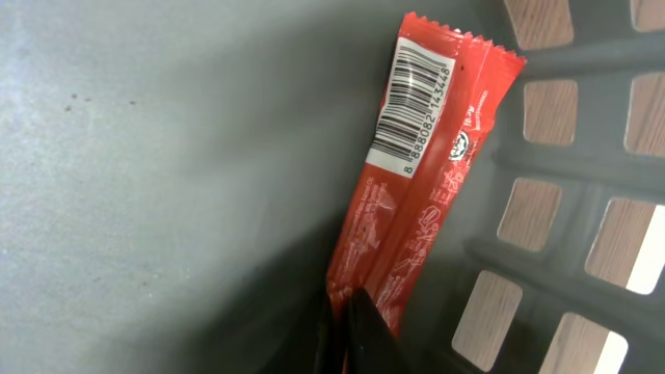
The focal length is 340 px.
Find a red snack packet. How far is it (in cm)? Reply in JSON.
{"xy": [440, 55], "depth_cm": 8.6}
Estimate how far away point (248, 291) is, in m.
0.087
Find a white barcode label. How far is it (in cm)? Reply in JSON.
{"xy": [421, 73], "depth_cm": 8.7}
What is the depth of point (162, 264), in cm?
7.5
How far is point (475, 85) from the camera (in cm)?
8.8
